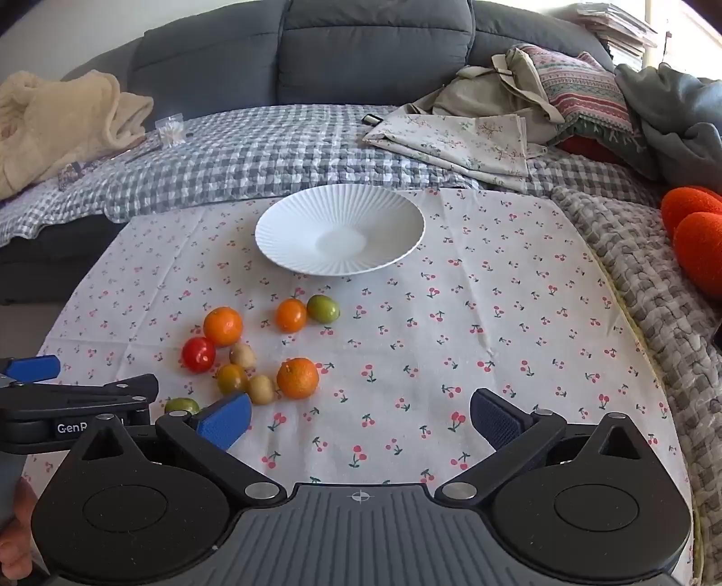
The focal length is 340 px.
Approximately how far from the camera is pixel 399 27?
0.721 meters

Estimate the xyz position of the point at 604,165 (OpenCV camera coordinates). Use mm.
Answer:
(512, -310, 523)

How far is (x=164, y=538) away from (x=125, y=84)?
4.685 ft

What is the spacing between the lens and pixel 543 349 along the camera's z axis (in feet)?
1.025

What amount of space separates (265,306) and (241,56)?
3.086ft

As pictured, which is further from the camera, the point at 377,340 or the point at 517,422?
the point at 377,340

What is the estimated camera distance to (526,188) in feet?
1.669

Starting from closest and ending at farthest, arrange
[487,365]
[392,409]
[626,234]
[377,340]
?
[392,409] → [487,365] → [377,340] → [626,234]

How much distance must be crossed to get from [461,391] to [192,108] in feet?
3.688

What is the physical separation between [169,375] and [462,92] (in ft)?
2.788

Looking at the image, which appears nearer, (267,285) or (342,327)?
(342,327)

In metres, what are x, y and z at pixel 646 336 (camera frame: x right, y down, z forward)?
(0.332, 0.028, 0.289)

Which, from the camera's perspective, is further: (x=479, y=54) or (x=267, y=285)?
(x=479, y=54)

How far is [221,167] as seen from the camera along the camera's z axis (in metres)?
0.539

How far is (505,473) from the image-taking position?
6.1 centimetres

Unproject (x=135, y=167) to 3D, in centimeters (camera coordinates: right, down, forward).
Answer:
(-50.4, -32.1, 57.1)

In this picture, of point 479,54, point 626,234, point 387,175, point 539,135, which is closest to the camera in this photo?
point 626,234

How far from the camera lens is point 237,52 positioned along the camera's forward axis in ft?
2.544

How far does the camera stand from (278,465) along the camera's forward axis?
24.6cm

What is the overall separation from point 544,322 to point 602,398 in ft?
0.359

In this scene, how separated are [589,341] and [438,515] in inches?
13.90

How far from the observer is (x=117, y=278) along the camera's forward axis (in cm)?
41.4

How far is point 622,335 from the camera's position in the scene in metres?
0.304
